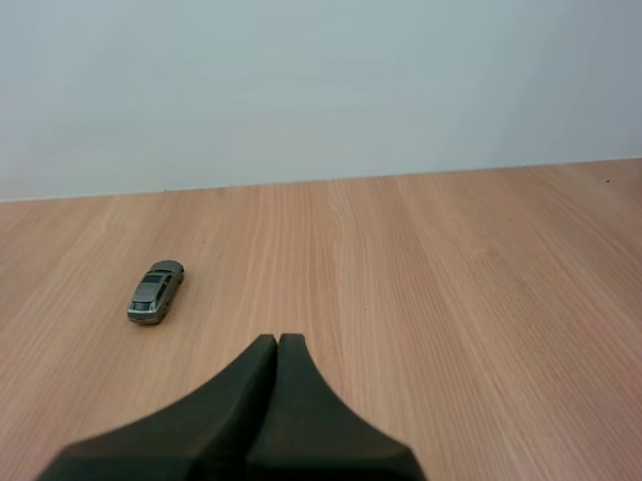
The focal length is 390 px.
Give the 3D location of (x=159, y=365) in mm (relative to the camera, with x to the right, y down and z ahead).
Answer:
(-114, 84, 269)

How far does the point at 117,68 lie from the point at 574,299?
18.77 inches

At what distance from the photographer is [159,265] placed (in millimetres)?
337

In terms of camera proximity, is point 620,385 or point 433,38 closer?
point 620,385

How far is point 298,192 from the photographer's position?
18.28 inches

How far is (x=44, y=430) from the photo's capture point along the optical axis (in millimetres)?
233

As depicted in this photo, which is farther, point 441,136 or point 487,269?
point 441,136

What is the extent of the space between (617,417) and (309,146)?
1.220 ft

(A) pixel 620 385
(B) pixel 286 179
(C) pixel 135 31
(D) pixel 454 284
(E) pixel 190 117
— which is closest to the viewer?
(A) pixel 620 385

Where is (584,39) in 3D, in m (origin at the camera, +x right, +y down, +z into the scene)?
(0.272, -0.214, 0.401)

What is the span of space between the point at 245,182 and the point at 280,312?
23.3 centimetres

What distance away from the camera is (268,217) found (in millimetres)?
421

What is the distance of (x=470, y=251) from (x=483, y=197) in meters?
0.10

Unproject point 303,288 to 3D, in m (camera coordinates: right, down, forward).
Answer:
(-0.017, 0.037, 0.326)

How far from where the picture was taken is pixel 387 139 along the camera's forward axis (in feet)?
1.51

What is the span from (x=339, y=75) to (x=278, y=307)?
25.8cm

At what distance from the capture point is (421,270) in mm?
337

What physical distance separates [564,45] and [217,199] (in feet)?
1.36

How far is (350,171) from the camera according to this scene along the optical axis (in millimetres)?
482

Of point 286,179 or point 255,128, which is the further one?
point 286,179

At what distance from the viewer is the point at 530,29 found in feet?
1.29

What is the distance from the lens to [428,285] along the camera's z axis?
0.32 meters

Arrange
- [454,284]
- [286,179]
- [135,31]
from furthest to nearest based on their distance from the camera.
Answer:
[286,179], [135,31], [454,284]
